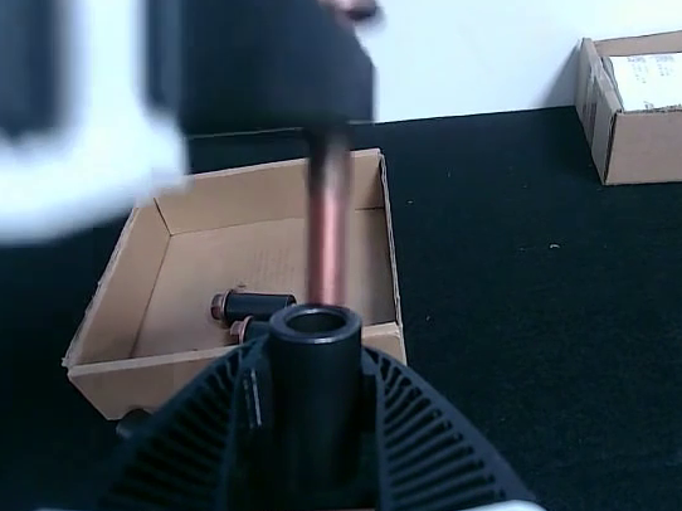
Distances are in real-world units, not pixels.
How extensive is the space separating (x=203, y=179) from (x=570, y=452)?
0.262m

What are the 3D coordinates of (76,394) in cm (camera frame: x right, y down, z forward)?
(-14.6, 7.7, 31.2)

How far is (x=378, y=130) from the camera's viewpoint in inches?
18.49

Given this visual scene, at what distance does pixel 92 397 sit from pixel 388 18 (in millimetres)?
316

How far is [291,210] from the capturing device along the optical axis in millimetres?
387

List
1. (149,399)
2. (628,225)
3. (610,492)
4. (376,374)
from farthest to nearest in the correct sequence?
(628,225)
(149,399)
(610,492)
(376,374)

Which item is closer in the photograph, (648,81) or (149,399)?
(149,399)

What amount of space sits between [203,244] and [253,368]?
11.14 inches

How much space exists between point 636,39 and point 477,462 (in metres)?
0.407

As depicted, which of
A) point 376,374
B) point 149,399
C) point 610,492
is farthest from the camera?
point 149,399

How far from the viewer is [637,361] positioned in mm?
267

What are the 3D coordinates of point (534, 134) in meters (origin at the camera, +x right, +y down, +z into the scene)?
(0.143, -0.090, 0.428)

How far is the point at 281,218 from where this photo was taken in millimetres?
392

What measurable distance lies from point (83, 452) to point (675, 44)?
17.70 inches

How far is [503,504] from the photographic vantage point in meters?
0.083

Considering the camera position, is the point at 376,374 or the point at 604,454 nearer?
the point at 376,374

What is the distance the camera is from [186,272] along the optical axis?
1.213ft

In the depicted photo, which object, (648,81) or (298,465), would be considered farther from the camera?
(648,81)

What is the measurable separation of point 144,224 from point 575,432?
27.1 cm

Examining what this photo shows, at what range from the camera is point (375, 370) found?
0.122 m

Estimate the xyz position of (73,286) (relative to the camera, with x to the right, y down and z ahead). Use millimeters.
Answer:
(-182, 21, 385)

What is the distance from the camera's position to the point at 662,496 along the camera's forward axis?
0.219 m

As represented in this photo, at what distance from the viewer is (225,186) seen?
37.3 centimetres
